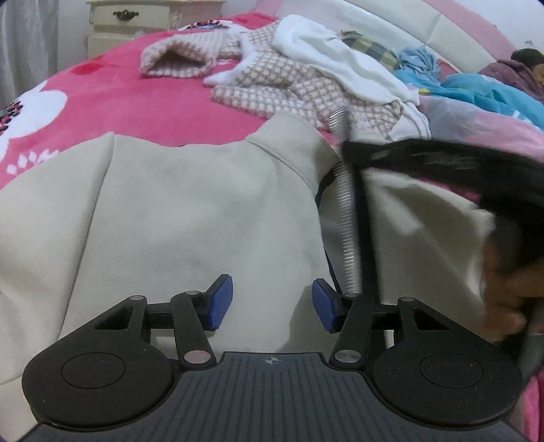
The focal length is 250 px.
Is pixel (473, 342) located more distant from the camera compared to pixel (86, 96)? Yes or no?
No.

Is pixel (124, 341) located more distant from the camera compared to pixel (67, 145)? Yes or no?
No.

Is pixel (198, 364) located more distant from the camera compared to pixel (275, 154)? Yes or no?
No.

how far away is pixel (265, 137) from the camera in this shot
22.0 centimetres.

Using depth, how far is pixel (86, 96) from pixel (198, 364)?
32.7 centimetres.

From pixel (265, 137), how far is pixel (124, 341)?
20.0 centimetres.

